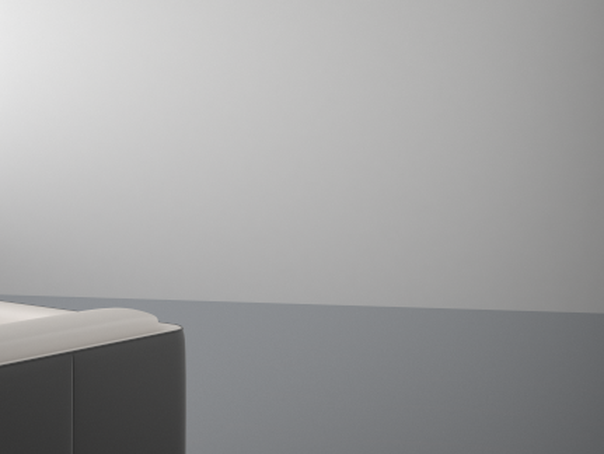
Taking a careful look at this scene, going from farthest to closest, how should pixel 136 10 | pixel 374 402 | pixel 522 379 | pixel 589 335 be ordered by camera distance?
pixel 136 10
pixel 589 335
pixel 522 379
pixel 374 402

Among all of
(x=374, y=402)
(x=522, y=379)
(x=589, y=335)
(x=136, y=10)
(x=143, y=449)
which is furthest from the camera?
(x=136, y=10)

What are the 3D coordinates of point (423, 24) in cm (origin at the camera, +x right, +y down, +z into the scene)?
(74, -123, 742)

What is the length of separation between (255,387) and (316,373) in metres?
0.38

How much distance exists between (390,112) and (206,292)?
5.31 feet

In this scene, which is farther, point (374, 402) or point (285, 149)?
point (285, 149)

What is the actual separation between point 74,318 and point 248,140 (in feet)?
16.2

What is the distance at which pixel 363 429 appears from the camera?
4694mm

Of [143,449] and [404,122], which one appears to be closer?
[143,449]

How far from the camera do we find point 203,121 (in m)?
7.81

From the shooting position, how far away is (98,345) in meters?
2.77

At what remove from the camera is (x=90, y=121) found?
26.2 feet

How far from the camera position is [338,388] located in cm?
538

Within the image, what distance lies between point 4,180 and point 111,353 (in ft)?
18.4

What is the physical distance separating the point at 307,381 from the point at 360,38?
273 centimetres

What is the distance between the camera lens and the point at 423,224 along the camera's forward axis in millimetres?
7529

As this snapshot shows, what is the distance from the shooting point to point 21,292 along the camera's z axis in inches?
323

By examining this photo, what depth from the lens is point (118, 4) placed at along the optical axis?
25.9 feet

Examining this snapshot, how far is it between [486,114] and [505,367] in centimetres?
209

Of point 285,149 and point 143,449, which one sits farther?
point 285,149

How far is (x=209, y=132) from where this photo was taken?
7.80 m

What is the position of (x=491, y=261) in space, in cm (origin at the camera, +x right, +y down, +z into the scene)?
(114, 21, 745)

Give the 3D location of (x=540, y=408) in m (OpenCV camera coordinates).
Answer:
(0.95, 0.72, 4.98)
